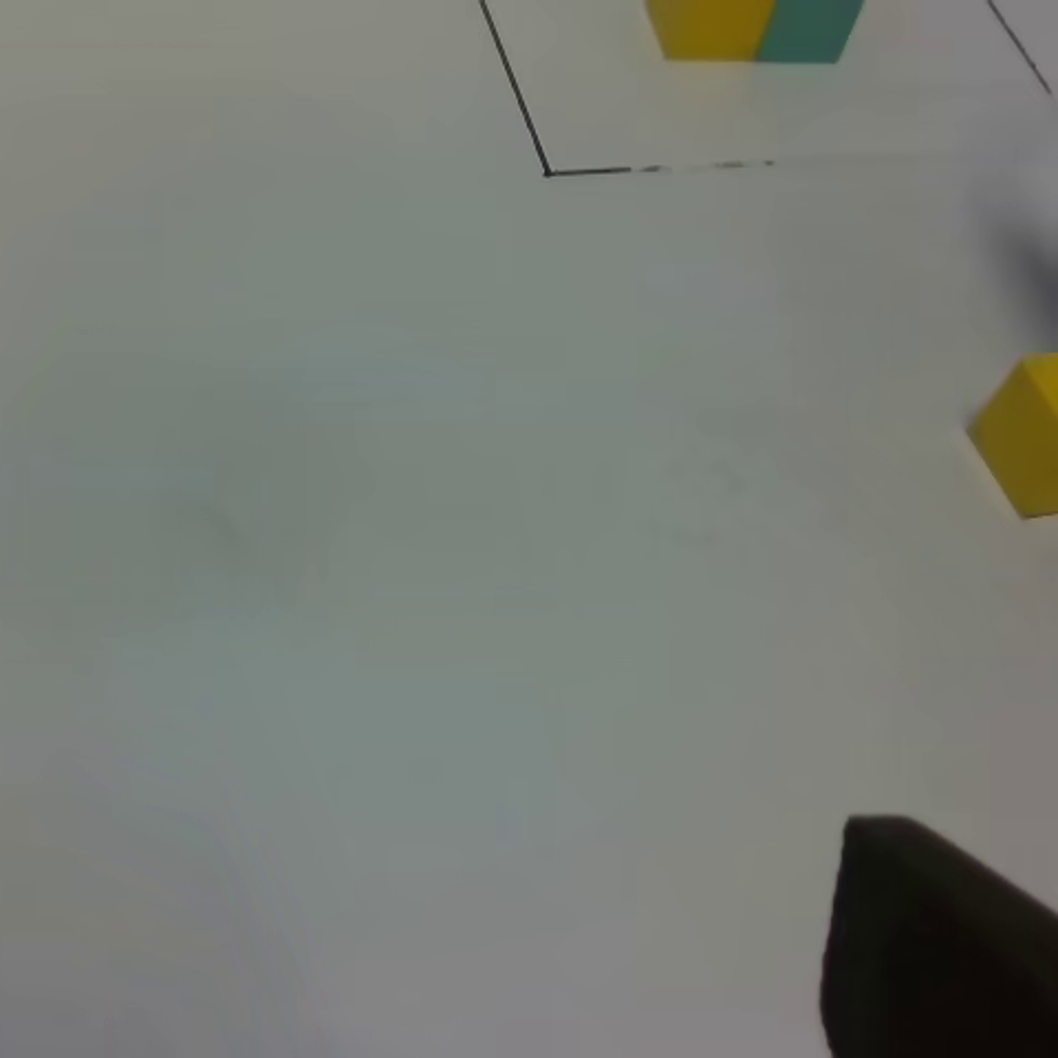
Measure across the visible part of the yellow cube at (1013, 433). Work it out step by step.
Real span ≈ 4.6 cm
Opposite edges: (1013, 369), (1013, 508)
Span in pixels = 508 - 369 = 139 px
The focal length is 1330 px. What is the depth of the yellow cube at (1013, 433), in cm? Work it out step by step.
Depth = focal length · real span / span in pixels = 1330 · 4.6 / 139 = 44.0 cm
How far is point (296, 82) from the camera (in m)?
0.52
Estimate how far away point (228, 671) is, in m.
0.38
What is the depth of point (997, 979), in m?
0.10
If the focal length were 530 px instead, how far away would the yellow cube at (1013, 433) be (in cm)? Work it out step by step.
Depth = focal length · real span / span in pixels = 530 · 4.6 / 139 = 17.5 cm
